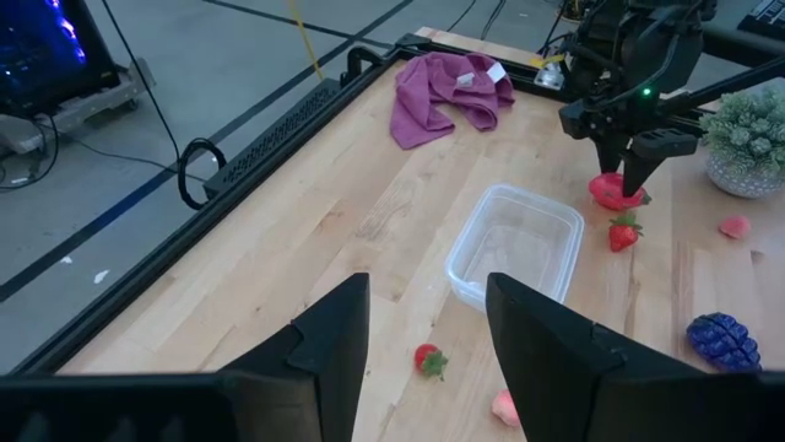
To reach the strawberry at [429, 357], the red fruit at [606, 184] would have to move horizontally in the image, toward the left.
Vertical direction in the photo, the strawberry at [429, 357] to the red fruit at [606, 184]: up.
